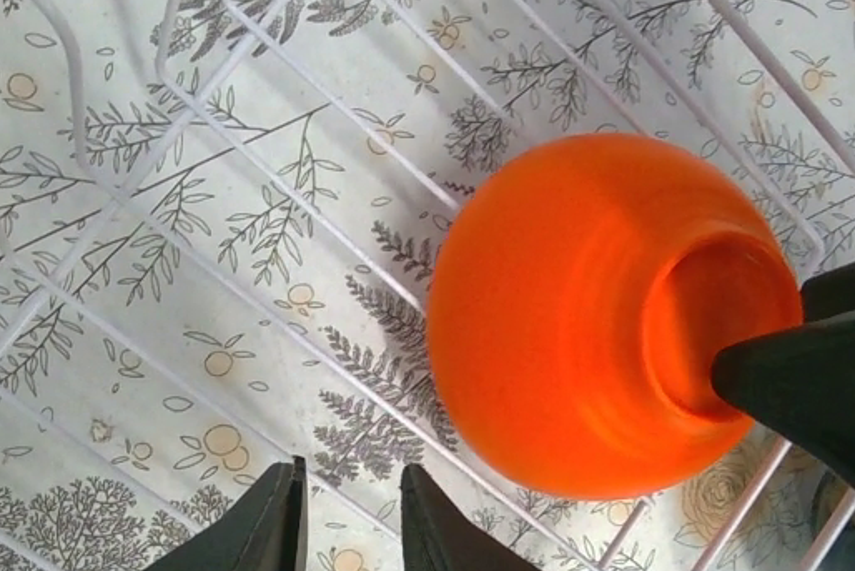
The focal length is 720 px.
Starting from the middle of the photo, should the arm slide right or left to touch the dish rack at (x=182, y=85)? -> left
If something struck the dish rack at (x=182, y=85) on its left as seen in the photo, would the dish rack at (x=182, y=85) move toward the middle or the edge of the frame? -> the middle
